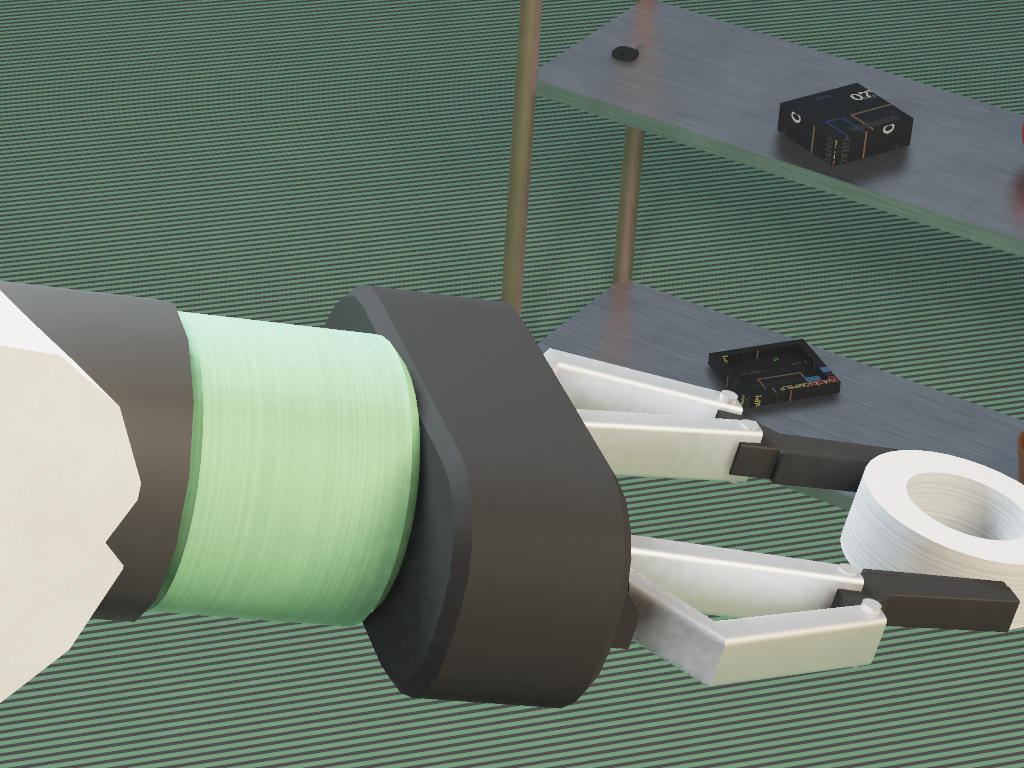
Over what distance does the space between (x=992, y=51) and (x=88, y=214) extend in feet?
3.512

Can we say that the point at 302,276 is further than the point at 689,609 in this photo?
Yes

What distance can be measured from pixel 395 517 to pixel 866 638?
0.114 m

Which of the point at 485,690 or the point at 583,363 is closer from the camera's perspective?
the point at 485,690

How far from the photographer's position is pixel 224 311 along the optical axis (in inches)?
116.43

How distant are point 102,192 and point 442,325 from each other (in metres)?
2.436

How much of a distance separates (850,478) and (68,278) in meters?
2.251

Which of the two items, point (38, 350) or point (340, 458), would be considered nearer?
point (38, 350)

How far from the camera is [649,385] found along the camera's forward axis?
2.632 feet

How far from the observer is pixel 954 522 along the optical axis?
80.3cm

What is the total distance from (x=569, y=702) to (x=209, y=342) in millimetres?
113

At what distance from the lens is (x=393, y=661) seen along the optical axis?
27.70 inches

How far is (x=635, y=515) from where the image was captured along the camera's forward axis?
2707 millimetres

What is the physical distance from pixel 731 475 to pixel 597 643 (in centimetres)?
11.5

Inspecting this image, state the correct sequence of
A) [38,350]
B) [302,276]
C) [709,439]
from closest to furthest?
[38,350] < [709,439] < [302,276]

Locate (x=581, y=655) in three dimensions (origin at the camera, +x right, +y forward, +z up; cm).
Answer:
(1.5, 69.3, -6.0)

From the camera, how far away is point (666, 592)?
2.318 feet

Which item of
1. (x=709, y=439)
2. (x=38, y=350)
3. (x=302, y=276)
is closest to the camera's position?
(x=38, y=350)

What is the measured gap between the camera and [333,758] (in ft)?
7.879

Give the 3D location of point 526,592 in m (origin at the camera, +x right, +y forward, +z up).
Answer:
(0.003, 0.681, -0.045)

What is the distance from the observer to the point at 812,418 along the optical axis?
283.0cm

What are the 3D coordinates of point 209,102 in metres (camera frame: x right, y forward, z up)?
(-0.318, 3.321, 0.296)

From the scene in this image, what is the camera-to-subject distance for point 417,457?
27.56 inches
